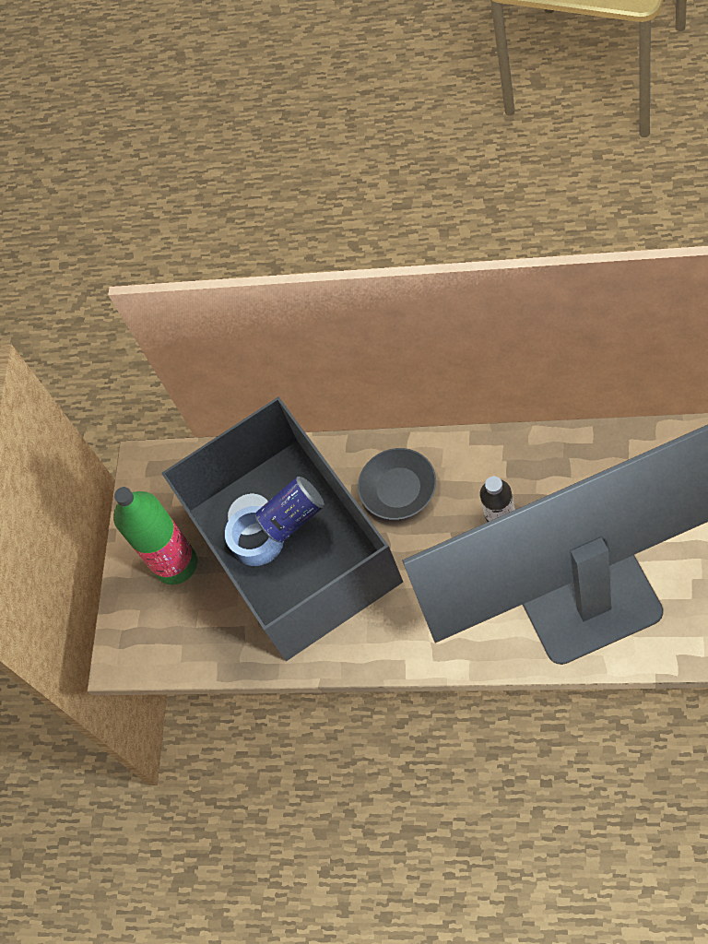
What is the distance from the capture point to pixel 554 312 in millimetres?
2808

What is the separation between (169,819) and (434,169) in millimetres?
1873

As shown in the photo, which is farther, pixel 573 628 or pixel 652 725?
pixel 652 725

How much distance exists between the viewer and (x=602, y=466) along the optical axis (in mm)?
2607

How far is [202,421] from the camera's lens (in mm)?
3300

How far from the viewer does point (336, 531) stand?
104.09 inches

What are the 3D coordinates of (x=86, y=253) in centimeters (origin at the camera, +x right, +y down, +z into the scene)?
(-75.6, -61.8, 394.2)

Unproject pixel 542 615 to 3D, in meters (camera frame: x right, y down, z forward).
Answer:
(0.336, 0.256, 2.489)

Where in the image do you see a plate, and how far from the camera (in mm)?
(396, 483), 2665 mm

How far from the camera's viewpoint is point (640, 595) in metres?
2.47

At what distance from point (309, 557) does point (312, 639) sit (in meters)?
0.17

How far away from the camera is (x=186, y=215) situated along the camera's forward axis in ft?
12.91

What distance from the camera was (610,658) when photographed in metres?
2.44

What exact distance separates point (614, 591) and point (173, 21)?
102.64 inches

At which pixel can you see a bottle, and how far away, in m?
[154,536], 2.477 m

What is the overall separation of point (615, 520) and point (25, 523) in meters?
1.07

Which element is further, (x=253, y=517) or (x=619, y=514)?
(x=253, y=517)

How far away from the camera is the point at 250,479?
2.73m

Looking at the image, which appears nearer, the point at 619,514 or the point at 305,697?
the point at 619,514
